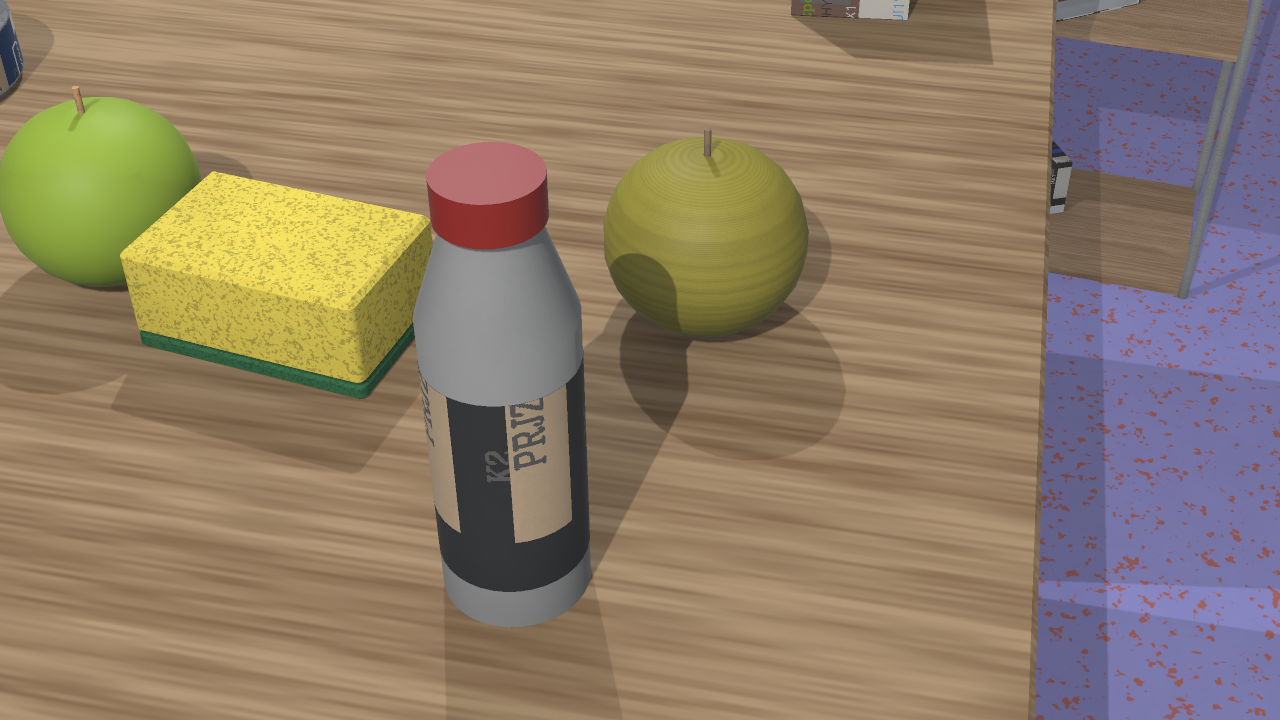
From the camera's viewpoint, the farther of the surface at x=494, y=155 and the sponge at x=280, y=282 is the sponge at x=280, y=282.
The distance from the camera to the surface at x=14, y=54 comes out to seventy-two centimetres.
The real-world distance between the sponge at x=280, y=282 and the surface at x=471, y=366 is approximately fifteen centimetres.
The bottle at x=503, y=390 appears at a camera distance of forty-one centimetres.
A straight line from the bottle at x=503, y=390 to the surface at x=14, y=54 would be forty-three centimetres long.
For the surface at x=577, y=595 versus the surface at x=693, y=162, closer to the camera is the surface at x=577, y=595.
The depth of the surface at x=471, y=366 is forty centimetres.
